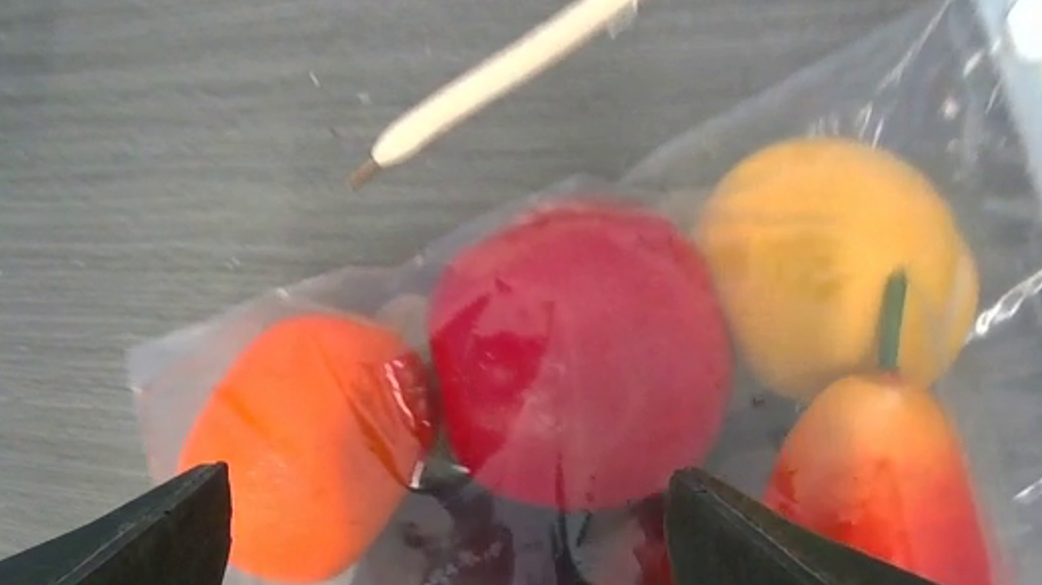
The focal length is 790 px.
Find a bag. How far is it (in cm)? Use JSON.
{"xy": [834, 301], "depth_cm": 16.6}
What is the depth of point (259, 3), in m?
0.281
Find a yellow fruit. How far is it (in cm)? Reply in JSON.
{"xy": [808, 229], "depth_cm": 16.9}
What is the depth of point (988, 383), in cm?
21.3
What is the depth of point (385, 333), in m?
0.204
